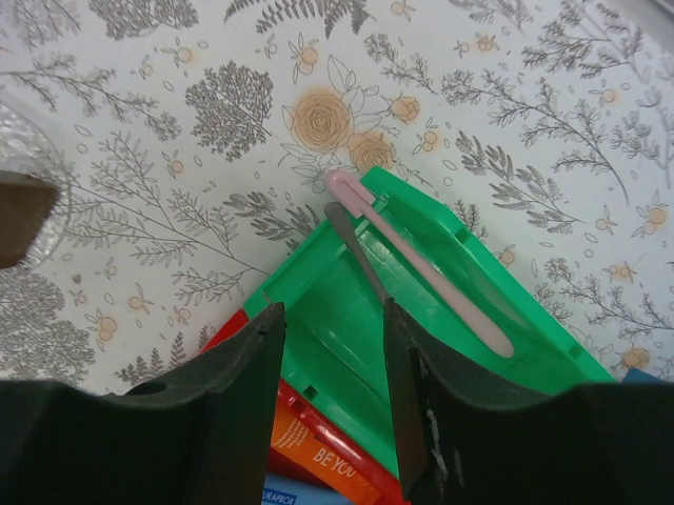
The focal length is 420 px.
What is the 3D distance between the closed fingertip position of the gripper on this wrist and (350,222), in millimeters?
93

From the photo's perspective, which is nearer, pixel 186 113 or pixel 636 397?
pixel 636 397

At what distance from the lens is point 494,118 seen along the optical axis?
0.283 m

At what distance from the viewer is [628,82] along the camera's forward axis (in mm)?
286

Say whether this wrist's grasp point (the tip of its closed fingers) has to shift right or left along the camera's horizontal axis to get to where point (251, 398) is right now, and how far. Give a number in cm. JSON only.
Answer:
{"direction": "left", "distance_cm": 1.7}

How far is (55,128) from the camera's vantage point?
0.267 m

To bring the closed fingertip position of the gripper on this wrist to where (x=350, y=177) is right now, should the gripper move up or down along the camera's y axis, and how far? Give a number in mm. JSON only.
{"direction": "up", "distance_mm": 62}

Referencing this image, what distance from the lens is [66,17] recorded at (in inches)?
10.28

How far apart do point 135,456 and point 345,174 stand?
0.625 ft

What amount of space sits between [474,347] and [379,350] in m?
0.068

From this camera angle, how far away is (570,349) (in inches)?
8.55

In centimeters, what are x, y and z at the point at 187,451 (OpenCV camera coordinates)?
(-2.0, 2.6, 5.5)

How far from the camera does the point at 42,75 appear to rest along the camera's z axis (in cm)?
26.4

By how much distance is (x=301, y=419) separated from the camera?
21.5 centimetres

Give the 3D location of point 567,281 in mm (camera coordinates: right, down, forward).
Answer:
(166, 18, 297)

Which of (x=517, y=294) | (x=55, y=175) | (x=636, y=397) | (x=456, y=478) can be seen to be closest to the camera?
(x=636, y=397)

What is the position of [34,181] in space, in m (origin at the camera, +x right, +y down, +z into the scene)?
(-0.185, -0.046, 0.249)

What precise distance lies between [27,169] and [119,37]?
0.345 ft

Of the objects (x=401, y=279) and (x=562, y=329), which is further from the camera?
(x=401, y=279)

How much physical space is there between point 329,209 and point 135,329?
16.4 centimetres

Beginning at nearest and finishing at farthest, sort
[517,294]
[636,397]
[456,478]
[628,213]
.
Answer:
[636,397] → [456,478] → [517,294] → [628,213]

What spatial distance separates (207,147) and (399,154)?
12.9 centimetres

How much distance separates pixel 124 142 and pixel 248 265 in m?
0.114

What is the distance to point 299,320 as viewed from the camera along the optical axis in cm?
28.7

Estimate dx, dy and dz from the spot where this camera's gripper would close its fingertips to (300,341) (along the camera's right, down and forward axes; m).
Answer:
(-0.022, 0.034, 0.110)

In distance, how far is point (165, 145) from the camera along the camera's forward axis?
0.272m
